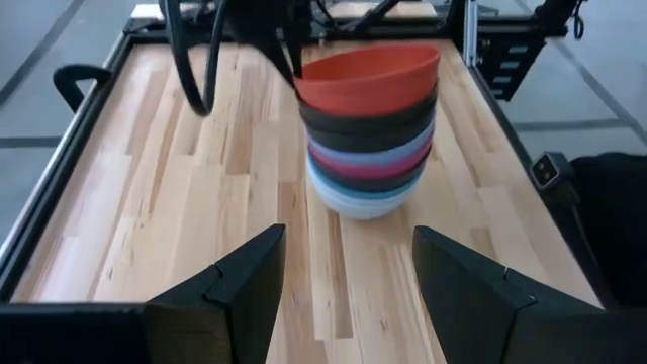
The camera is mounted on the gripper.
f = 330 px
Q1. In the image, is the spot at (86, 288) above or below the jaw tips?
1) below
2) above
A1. 1

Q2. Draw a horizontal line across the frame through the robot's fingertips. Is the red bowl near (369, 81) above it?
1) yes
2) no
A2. 1

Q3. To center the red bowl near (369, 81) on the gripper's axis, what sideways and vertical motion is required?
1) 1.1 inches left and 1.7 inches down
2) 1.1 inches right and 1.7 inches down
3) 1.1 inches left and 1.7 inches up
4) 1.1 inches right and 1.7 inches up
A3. 4

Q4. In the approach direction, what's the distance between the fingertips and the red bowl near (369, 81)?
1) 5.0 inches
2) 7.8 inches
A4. 2

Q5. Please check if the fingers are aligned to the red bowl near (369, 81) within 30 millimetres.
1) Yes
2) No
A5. 2

